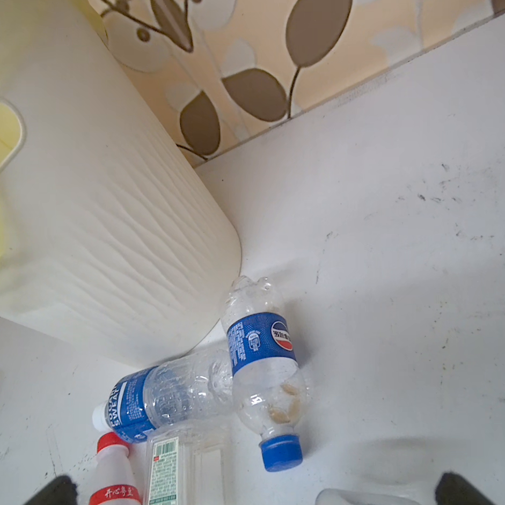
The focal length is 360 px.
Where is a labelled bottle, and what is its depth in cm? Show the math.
Pixel: (182, 389)
Edge pixels: (153, 367), (172, 424)
Span in the image = √((172 − 153)² + (424 − 367)²) = 60 px
Real span ≈ 5.2 cm
Depth = focal length × real span / span in the image = 360 × 5.2 / 60 = 31.2 cm
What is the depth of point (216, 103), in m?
0.54
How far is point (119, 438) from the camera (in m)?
0.38
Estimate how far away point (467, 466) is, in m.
0.24
